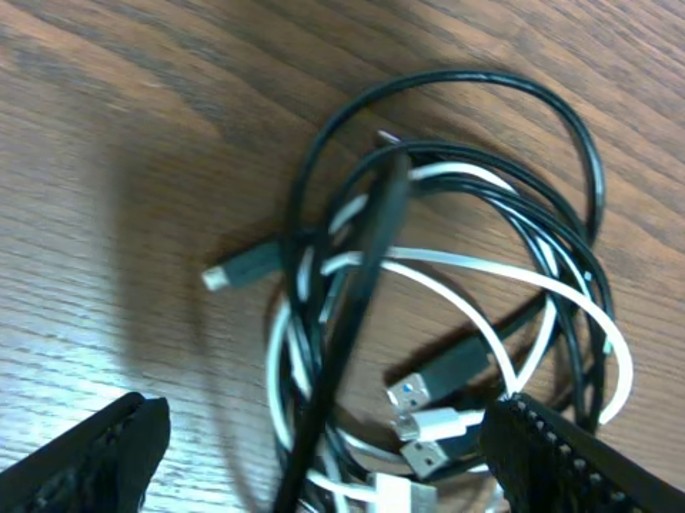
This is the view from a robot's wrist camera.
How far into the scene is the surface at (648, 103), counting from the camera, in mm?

around 196mm

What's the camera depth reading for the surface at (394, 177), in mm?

around 160mm

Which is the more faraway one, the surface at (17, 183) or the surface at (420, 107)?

the surface at (420, 107)

